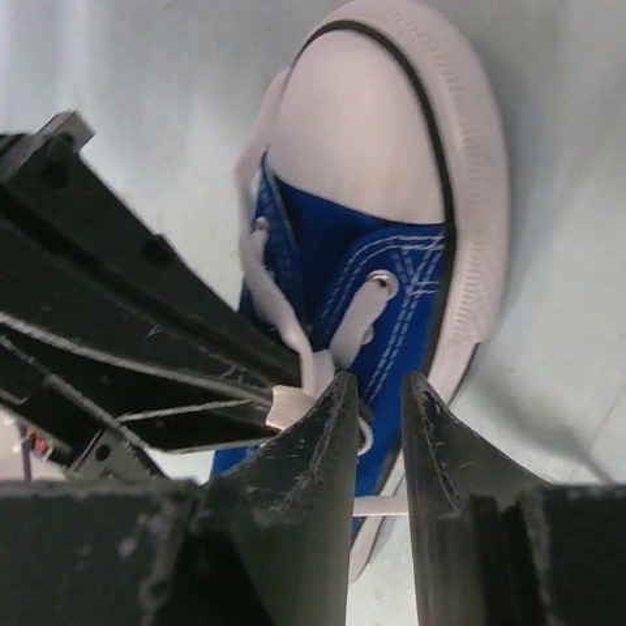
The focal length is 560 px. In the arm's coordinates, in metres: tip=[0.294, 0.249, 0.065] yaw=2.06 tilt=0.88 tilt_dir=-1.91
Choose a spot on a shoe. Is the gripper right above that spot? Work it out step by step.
Shoe: pixel (373, 188)
Spot straight below the gripper: (452, 345)
Gap right in the picture ≈ -0.015 m
Gap up in the picture ≈ 0.049 m
Picture right, in the arm's axes = (cos(yaw), sin(yaw)) = (cos(2.06), sin(2.06)) = (-0.470, 0.883)
Picture up, in the arm's axes = (-sin(yaw), cos(yaw)) = (-0.883, -0.470)
Move = gap right × picture right + gap up × picture up = -0.015 × (-0.470, 0.883) + 0.049 × (-0.883, -0.470) = (-0.036, -0.036) m
Target = tip + move = (0.294, 0.249) + (-0.036, -0.036) = (0.258, 0.213) m
Length of the move = √((-0.036)² + (-0.036)²) = 0.051 m
Lined up (within 0.02 m)? 0.051 ≥ 0.02, so no
